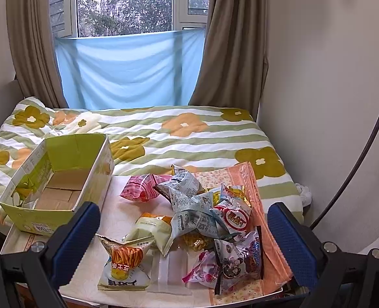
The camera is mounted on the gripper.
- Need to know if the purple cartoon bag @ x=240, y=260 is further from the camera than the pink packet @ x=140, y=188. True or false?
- False.
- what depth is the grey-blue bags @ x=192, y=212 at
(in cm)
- 37.3 centimetres.
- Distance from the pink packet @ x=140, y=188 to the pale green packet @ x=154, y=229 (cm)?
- 11.8 centimetres.
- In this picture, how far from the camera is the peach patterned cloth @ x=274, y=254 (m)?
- 0.329 metres.
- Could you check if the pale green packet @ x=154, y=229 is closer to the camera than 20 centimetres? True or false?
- False.
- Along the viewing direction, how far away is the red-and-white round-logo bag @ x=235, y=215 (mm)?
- 391 millimetres.
